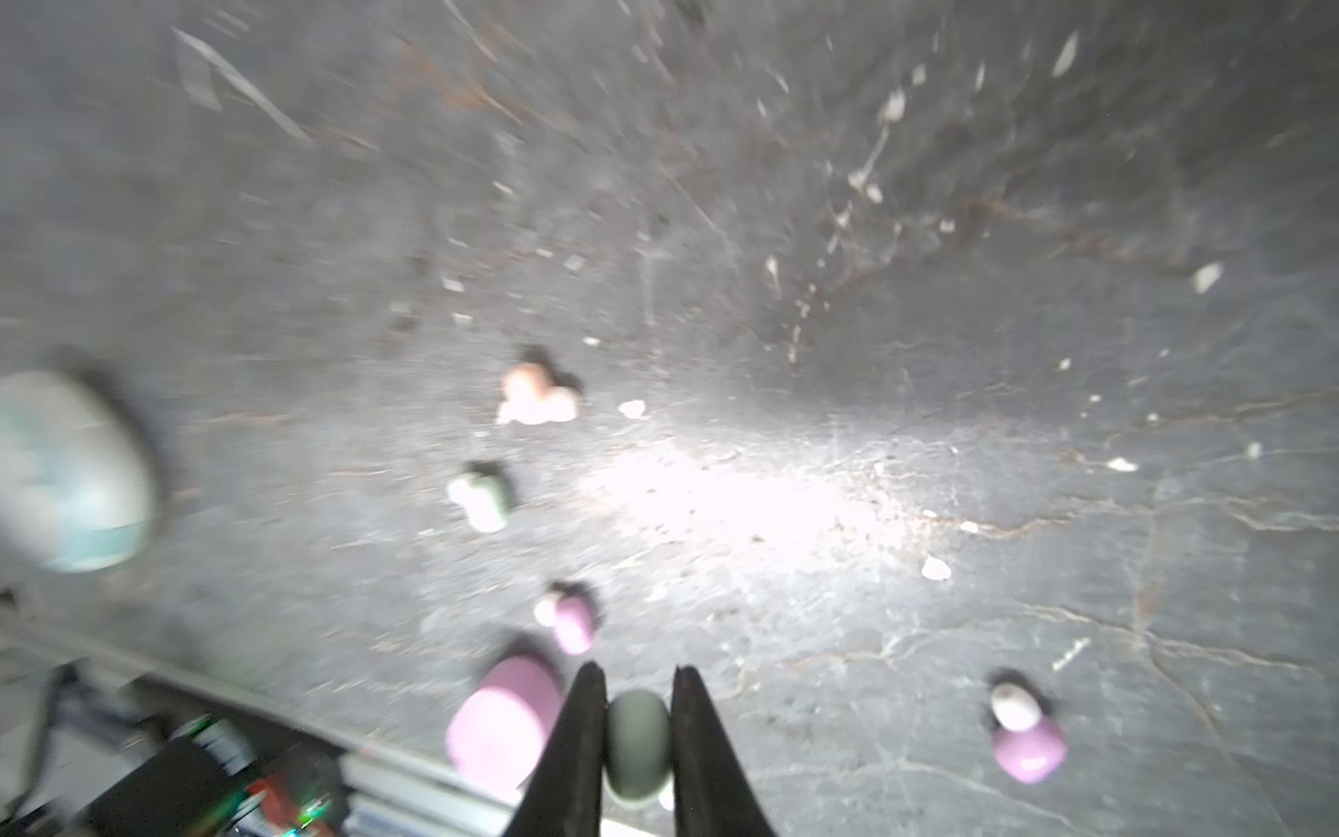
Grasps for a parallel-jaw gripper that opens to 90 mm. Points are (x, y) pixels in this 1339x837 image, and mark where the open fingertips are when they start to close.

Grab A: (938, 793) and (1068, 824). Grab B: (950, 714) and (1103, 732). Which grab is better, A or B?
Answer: B

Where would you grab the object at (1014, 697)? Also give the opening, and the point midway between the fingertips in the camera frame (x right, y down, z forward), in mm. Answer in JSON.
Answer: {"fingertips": [[953, 714], [1098, 732]], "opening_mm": 39, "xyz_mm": [126, 93, 154]}

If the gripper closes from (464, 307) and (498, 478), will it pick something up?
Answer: No

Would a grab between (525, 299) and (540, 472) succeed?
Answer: Yes

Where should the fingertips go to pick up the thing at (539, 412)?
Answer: [[522, 296], [556, 476]]

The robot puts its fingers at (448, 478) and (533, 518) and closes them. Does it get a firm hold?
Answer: No

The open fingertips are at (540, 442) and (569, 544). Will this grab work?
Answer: No

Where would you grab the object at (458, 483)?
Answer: [[475, 428], [500, 561]]

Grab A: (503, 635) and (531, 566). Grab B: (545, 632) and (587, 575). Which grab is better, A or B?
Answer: B

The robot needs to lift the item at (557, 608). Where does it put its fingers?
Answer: [[554, 644], [584, 570]]

